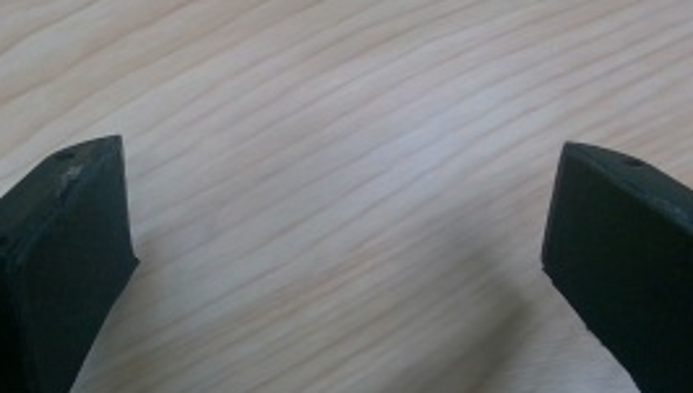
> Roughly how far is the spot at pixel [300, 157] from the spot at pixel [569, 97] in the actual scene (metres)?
0.066 metres
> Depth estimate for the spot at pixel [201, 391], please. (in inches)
3.8 inches
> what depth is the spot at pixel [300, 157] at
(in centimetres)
12.0 centimetres
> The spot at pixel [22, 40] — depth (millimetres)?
122 millimetres
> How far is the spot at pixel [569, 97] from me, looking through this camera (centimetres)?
13.7 centimetres
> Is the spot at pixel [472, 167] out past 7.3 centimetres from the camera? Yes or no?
Yes
